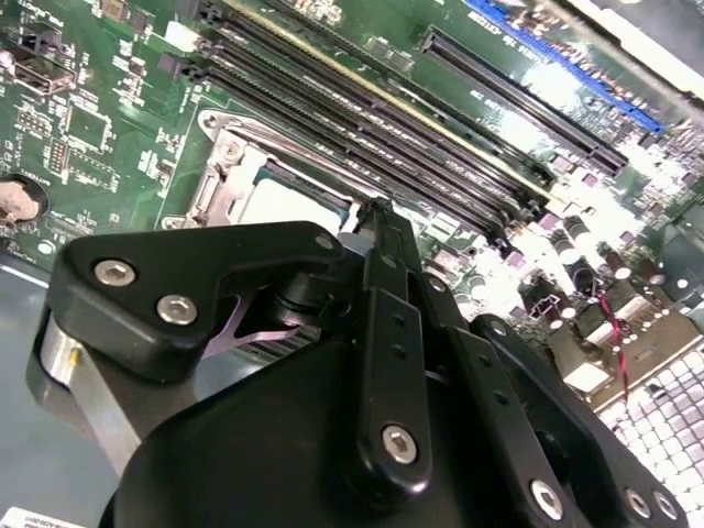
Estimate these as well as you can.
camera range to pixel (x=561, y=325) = 22.1 centimeters
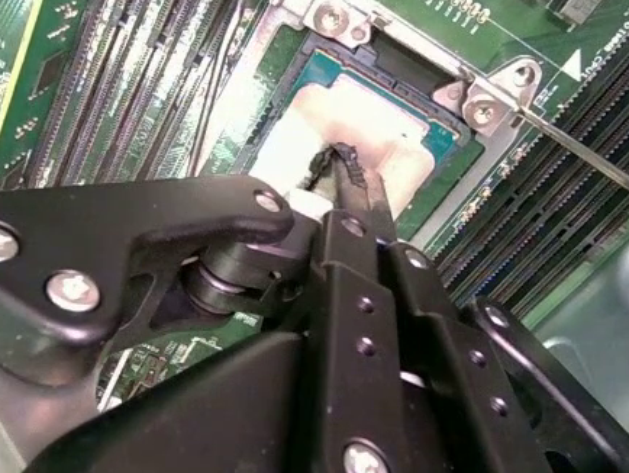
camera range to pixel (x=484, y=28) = 14.6 centimeters
